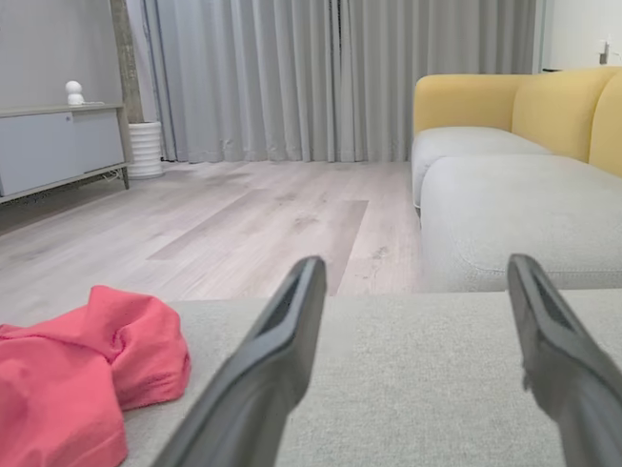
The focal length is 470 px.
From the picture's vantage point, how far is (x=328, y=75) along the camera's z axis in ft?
11.992

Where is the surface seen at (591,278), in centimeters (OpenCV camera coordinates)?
(40.8, 6.7, 61.4)

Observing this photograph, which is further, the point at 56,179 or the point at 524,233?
the point at 56,179

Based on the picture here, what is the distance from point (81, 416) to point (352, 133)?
3.574 m

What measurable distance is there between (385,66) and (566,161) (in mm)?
2440

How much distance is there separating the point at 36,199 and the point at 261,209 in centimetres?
130.6

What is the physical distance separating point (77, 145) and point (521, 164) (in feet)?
7.219

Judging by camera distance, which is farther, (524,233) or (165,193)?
(165,193)

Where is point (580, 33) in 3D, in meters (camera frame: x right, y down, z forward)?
(1.478, -1.121, 2.328)

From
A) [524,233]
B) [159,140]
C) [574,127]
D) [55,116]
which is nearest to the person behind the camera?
[524,233]

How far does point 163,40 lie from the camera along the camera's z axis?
3816 mm

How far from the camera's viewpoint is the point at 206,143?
396.5 centimetres

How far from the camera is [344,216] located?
7.200 feet

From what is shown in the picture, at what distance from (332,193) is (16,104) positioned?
65.55 inches

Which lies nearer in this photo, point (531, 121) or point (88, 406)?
point (88, 406)

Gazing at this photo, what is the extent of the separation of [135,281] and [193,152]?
2535 mm

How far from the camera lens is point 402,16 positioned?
3.428 m

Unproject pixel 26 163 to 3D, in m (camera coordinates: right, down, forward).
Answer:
(-1.204, -0.303, 2.275)

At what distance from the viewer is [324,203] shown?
2.470 meters

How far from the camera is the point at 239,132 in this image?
389.8 cm

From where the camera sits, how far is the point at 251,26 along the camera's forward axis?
367.3 centimetres

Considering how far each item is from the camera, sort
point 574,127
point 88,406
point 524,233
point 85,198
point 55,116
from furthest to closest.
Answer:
point 85,198, point 55,116, point 574,127, point 524,233, point 88,406

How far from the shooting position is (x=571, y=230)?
70.3 cm
